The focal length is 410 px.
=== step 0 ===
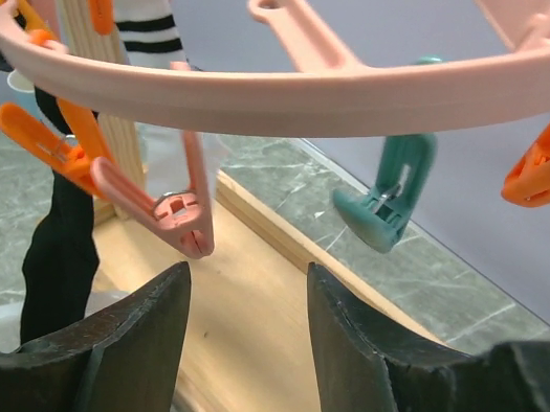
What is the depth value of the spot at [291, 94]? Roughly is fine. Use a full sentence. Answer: The estimated depth of the spot at [291, 94] from the camera is 9 centimeters.
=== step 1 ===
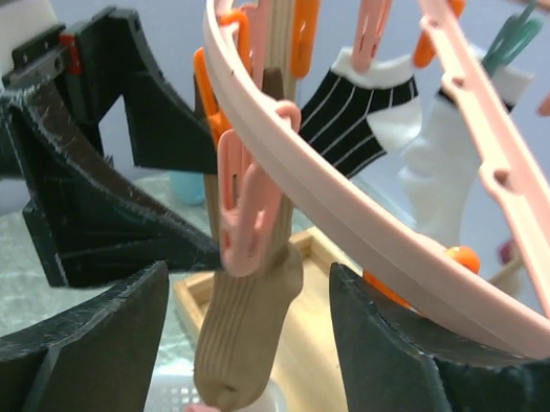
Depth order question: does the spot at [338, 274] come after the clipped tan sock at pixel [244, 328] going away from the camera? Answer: Nope.
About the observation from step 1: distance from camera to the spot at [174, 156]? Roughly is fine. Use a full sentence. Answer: The estimated depth of the spot at [174, 156] from the camera is 28 centimeters.
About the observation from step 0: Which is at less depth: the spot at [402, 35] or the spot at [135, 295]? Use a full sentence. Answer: Looking at the spot at [402, 35] and the spot at [135, 295], what sits nearer the lens is the spot at [135, 295].
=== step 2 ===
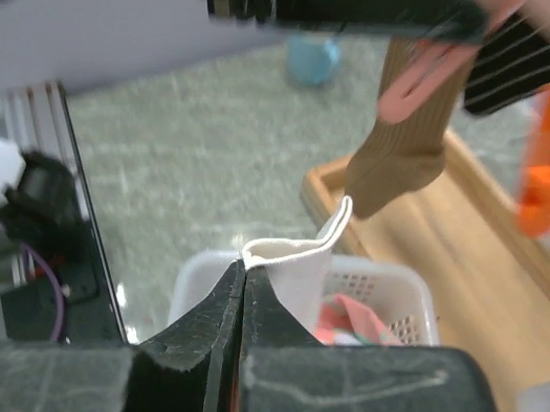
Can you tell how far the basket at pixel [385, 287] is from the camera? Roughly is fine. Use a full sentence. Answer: In camera coordinates, the basket at pixel [385, 287] has a depth of 45 centimeters.
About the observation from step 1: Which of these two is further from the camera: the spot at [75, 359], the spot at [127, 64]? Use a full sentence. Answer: Of the spot at [75, 359] and the spot at [127, 64], the more remote from the camera is the spot at [127, 64].
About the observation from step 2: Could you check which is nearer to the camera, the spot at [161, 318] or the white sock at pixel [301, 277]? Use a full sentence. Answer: Between the white sock at pixel [301, 277] and the spot at [161, 318], the nearer to the camera turns out to be the white sock at pixel [301, 277].
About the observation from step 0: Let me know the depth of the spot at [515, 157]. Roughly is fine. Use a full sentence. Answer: Looking through the camera, the spot at [515, 157] is about 49 centimeters away.
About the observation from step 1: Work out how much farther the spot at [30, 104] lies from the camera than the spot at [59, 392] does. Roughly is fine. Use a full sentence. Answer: Depth-wise, the spot at [30, 104] exceeds the spot at [59, 392] by 8 centimeters.
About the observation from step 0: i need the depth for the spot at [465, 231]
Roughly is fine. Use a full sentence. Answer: From the lens, the spot at [465, 231] is about 59 centimeters away.
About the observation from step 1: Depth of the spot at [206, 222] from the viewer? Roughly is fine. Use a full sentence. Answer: The distance from the camera to the spot at [206, 222] is 70 centimeters.
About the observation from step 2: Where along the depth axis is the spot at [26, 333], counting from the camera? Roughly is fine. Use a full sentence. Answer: From the lens, the spot at [26, 333] is about 47 centimeters away.
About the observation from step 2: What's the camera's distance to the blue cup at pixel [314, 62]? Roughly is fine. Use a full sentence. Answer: The distance from the camera to the blue cup at pixel [314, 62] is 66 centimeters.
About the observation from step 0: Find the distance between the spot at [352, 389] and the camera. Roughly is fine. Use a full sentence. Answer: The estimated depth of the spot at [352, 389] from the camera is 7 centimeters.
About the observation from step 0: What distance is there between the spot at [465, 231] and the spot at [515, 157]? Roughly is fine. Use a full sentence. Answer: The distance from the spot at [465, 231] to the spot at [515, 157] is 13 centimeters.
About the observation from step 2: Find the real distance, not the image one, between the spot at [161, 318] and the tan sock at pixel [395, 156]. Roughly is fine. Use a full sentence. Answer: Between the spot at [161, 318] and the tan sock at pixel [395, 156], the distance is 33 centimeters.
